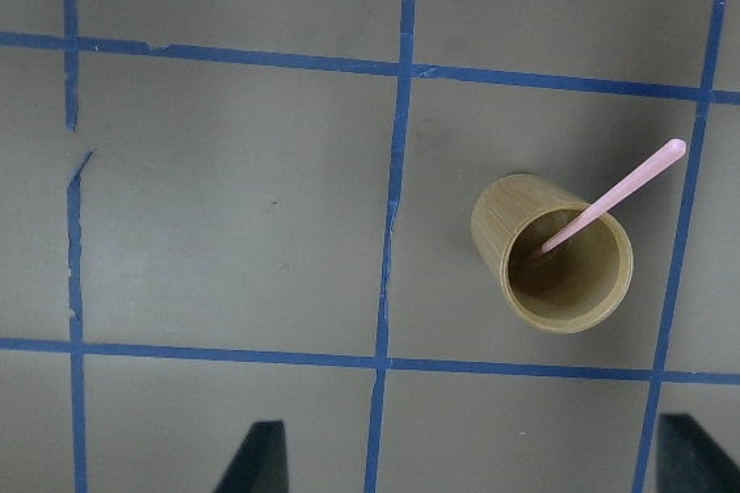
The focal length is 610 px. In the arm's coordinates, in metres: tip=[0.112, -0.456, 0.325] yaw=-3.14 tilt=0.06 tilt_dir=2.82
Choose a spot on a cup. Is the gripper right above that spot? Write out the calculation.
Cup: at (564, 294)
Where the gripper would land: (413, 228)
Gap right in the image ~ 0.100 m
Gap up in the image ~ -0.036 m
Image right, in the arm's axes = (cos(yaw), sin(yaw)) = (cos(-3.14), sin(-3.14)) = (-1.000, -0.002)
Image up, in the arm's axes = (-sin(yaw), cos(yaw)) = (0.002, -1.000)
Move = gap right * image right + gap up * image up = 0.100 * (-1.000, -0.002) + (-0.036) * (0.002, -1.000) = (-0.100, 0.036) m
Goal = tip + move = (0.112, -0.456) + (-0.100, 0.036) = (0.012, -0.420) m
Distance to move = sqrt((-0.100)**2 + 0.036**2) = 0.106 m
Lined up (within 0.02 m)? 0.106 >= 0.02, so no
